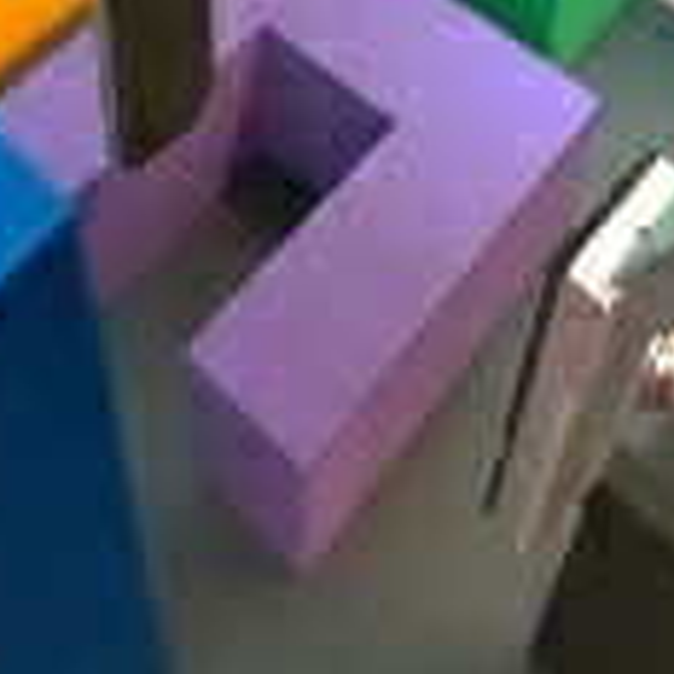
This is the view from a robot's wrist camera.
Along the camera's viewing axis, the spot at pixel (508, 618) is 17.9 centimetres out.
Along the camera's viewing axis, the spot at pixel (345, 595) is 18.0 centimetres out.
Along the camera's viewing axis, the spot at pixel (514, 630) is 17.8 centimetres out.
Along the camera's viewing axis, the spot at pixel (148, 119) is 15.5 centimetres out.
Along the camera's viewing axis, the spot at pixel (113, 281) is 21.1 centimetres out.
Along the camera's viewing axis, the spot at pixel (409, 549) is 18.6 centimetres out.
